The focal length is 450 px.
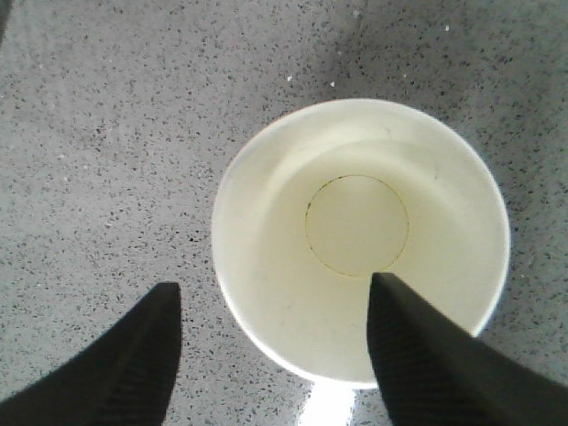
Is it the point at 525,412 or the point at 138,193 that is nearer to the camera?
the point at 525,412

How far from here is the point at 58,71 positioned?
0.299 metres

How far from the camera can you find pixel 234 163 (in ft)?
0.506

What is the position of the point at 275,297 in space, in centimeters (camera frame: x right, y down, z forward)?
(-0.3, 3.2, 17.6)

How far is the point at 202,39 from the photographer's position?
11.12 inches

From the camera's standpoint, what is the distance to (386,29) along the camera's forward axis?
263mm

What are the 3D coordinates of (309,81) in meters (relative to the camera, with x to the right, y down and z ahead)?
(0.015, -0.078, 0.270)

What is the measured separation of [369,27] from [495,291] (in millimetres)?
184

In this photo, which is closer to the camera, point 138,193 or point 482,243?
point 482,243

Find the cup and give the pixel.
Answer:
[361, 176]

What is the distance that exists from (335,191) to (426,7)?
11.7 cm

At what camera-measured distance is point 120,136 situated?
290 millimetres

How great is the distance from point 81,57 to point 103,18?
29 millimetres

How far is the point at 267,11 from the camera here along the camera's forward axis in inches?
10.86

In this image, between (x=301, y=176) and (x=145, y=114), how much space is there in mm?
134

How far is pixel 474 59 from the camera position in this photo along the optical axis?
0.253 metres

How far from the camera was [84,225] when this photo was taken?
0.294 meters

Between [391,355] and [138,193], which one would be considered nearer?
[391,355]
